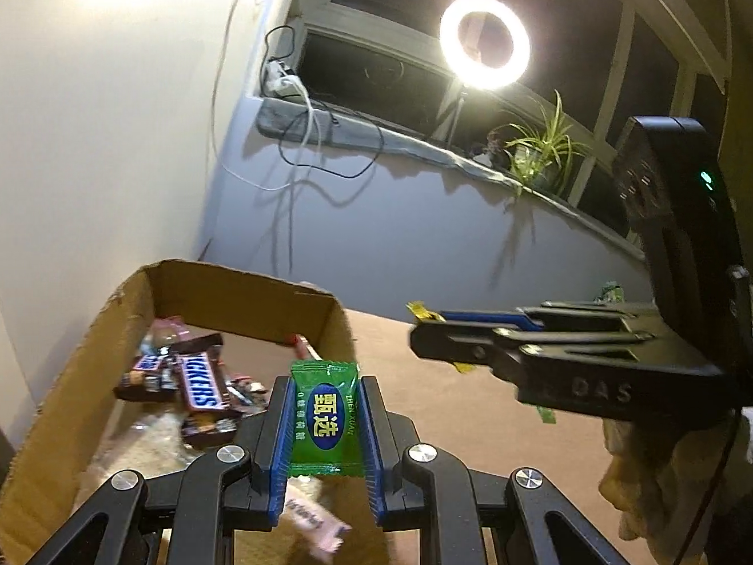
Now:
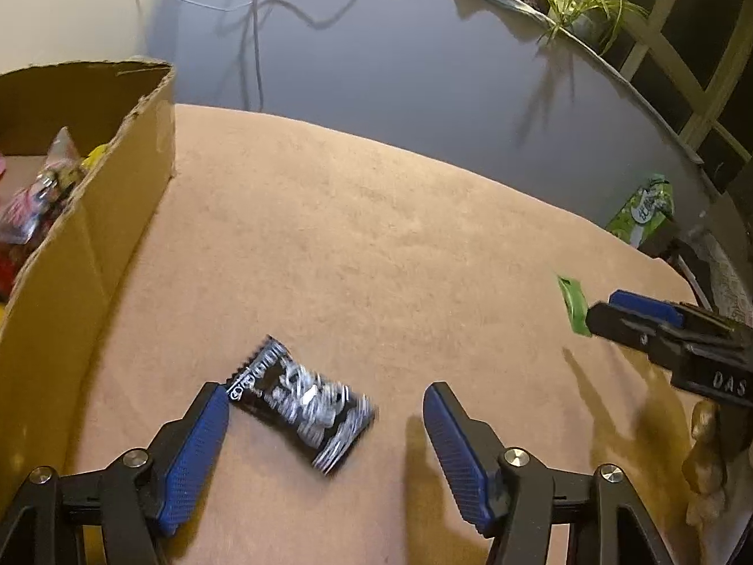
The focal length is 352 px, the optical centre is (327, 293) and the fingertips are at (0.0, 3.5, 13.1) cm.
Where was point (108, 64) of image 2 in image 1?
[287, 284]
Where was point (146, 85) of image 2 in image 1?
[315, 304]
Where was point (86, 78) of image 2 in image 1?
[262, 288]
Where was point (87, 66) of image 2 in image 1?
[268, 280]
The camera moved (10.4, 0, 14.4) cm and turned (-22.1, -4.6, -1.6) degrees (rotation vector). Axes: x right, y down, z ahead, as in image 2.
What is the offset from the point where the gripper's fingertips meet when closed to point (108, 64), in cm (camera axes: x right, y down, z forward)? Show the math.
Same point in image 1: (287, 284)
Lens distortion: too large to triangulate
Estimated depth ≈ 12.5 cm
Right of the camera ≈ -11.2 cm
Down from the camera ≈ -11.8 cm
From the fingertips = (right, down, depth) - fingertips = (-11.2, -11.8, 12.5) - (0.0, 3.5, 13.1) = (-11.2, -15.3, -0.6) cm
Between the fingers? no
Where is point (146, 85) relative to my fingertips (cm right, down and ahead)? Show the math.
Same point in image 1: (315, 304)
Lens distortion: too large to triangulate
Estimated depth ≈ 13.5 cm
Right of the camera ≈ -9.0 cm
Down from the camera ≈ -10.3 cm
From the fingertips = (right, down, depth) - fingertips = (-9.0, -10.3, 13.5) - (0.0, 3.5, 13.1) = (-9.0, -13.8, 0.4) cm
Between the fingers? no
